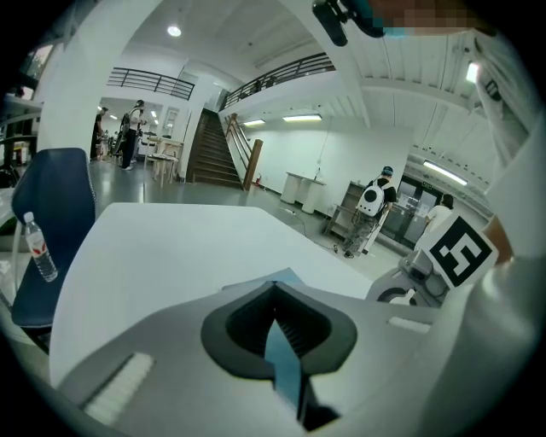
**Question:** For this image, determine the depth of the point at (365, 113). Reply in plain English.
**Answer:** Somewhere near 177 centimetres.

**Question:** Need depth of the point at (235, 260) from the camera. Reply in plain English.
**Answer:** Approximately 26 centimetres.

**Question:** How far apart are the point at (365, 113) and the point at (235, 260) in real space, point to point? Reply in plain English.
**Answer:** approx 320 centimetres

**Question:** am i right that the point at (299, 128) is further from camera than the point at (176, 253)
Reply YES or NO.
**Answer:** YES.

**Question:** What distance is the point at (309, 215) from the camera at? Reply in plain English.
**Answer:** The depth is 274 centimetres.

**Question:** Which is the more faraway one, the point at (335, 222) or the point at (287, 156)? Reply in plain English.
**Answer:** The point at (287, 156) is the more distant one.

